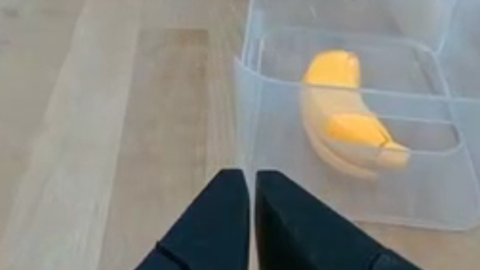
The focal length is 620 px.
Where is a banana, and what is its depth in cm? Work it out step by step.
Position in the image: (355, 145)
Edges: (309, 138), (366, 107)
Apparent span = sqrt((366 - 309)^2 + (138 - 107)^2) = 65 px
True span: about 2.9 cm
Distance from the camera = focal length * true span / apparent span = 620 * 2.9 / 65 = 27.7 cm
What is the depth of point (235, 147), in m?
0.337
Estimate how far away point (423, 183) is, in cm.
28.9
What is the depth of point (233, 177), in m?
0.103
